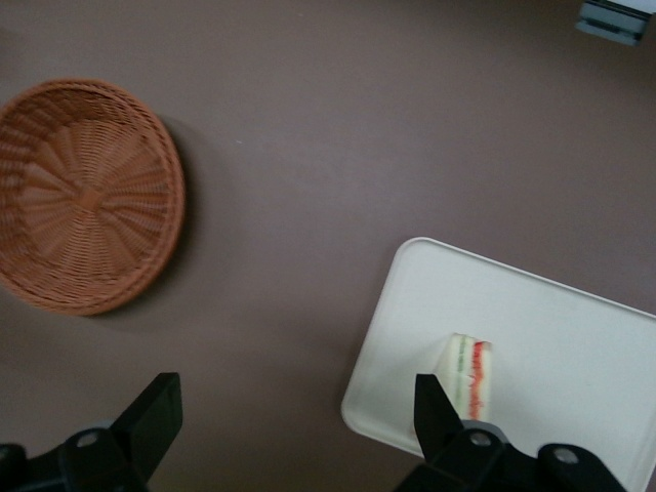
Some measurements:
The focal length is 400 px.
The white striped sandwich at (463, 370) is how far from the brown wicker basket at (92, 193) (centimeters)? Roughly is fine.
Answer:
about 53 cm
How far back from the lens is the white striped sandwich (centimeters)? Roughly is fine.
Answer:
about 48 cm
